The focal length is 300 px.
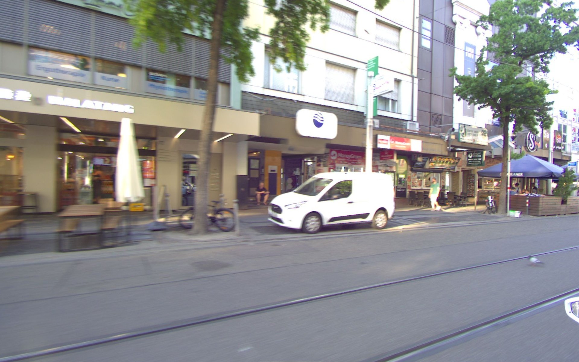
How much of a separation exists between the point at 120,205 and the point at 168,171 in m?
2.20

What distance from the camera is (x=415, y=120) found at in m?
18.8

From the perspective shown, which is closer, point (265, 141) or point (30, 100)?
point (30, 100)

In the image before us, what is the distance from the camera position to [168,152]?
11.6m

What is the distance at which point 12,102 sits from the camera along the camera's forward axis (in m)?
7.53

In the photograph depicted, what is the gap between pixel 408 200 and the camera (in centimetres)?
1861

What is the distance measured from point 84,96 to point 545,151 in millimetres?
26242

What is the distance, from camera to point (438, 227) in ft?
33.5

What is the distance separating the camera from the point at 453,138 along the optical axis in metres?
16.6

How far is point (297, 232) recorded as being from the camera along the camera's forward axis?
8583mm

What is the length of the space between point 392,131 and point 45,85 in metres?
13.0

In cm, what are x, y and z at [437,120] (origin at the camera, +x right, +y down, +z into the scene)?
(966, -398, 1966)

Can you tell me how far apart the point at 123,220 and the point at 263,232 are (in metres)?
4.42

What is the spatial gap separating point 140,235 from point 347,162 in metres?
11.4

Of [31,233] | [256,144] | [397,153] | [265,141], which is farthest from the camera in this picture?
[397,153]

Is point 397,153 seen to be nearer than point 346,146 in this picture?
No

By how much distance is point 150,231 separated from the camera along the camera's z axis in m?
7.81

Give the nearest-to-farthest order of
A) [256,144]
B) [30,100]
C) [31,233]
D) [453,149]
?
[31,233] < [30,100] < [256,144] < [453,149]

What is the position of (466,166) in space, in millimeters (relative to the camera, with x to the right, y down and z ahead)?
(12738, -1171, 21611)

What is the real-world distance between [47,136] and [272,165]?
9903 millimetres

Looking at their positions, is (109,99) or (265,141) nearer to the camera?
(109,99)

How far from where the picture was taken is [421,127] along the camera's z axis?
18.9 metres

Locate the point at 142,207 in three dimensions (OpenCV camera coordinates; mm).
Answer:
(-5836, 928, 11596)
